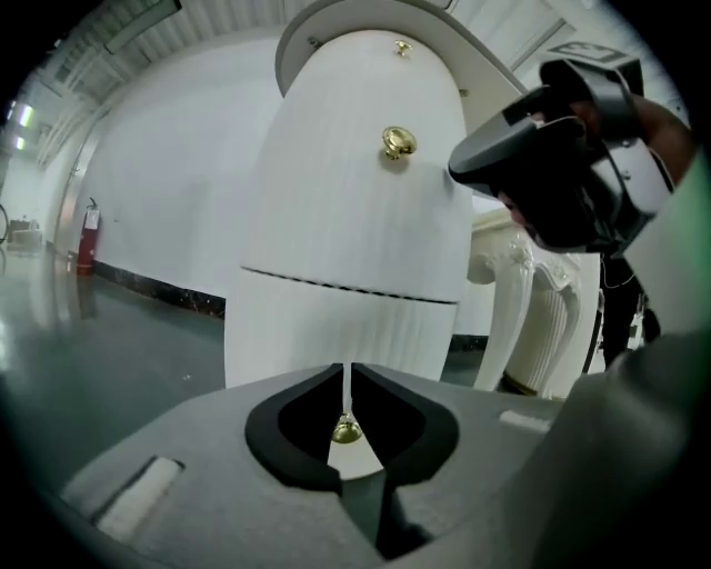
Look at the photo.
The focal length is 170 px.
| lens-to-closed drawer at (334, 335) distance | 132 millimetres |
